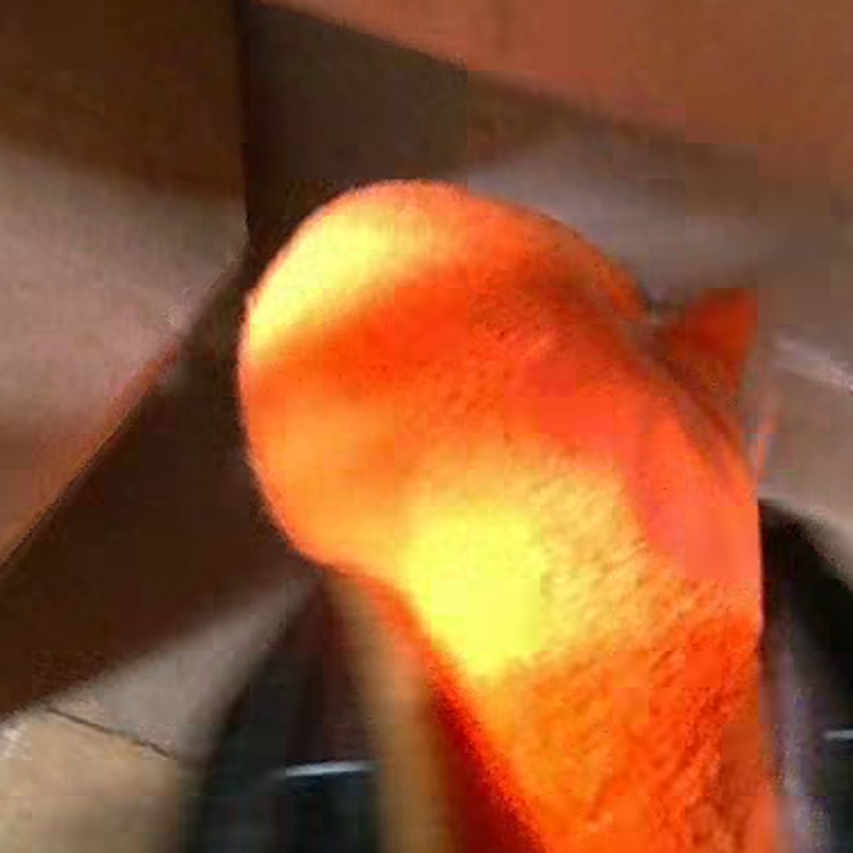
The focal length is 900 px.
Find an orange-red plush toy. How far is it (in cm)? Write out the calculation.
Pixel: (484, 441)
Opposite edges: (339, 576), (758, 552)
Apparent size = √((758 - 339)² + (576 - 552)²) = 420 px
Actual size ≈ 3.9 cm
Distance = focal length × actual size / apparent size = 900 × 3.9 / 420 = 8.4 cm
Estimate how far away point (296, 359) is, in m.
0.09
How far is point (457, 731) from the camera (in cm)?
7.7
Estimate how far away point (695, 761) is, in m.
0.07
